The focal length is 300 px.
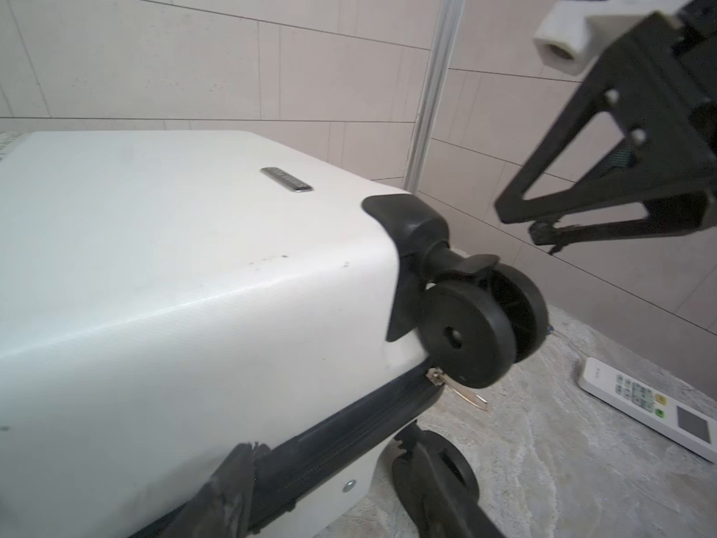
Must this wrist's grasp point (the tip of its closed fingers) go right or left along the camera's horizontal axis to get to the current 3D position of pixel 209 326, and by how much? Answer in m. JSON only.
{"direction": "left", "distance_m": 0.039}

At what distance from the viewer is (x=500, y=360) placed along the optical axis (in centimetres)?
14.8

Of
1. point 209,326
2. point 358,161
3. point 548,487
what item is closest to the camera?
point 209,326

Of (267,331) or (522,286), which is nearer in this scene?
(267,331)

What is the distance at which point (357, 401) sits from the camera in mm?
160

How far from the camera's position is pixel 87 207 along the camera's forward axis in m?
0.13

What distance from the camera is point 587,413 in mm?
377

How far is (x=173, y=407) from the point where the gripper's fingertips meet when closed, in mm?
54

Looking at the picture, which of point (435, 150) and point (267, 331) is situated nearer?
point (267, 331)

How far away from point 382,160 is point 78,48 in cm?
57.5

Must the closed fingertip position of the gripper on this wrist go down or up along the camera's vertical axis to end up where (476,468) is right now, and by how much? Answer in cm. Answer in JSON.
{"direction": "down", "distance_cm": 12.8}

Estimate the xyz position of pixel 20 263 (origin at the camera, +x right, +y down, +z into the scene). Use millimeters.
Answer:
(-109, -2, 88)

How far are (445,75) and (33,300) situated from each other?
82.8cm

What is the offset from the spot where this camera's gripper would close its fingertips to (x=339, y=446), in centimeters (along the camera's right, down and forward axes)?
(-0.2, 2.8, 5.6)

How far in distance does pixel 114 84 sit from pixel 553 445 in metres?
0.71

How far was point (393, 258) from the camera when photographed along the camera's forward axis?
136 mm

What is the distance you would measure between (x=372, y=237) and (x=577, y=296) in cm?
59.4

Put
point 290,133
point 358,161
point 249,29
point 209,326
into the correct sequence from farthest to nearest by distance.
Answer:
point 358,161 > point 290,133 > point 249,29 > point 209,326

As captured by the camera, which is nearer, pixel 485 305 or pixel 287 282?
pixel 287 282

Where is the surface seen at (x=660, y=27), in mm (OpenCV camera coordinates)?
(131, -98, 149)

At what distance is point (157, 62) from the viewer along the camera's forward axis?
0.44 m

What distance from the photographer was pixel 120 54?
407 mm

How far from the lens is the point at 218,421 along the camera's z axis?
4.18 inches

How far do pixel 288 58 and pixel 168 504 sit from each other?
61.0 centimetres

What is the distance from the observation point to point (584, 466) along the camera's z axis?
1.051 feet

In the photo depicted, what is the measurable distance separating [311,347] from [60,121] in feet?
1.75

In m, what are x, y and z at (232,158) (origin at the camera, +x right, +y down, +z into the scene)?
(-0.101, -0.081, 0.236)
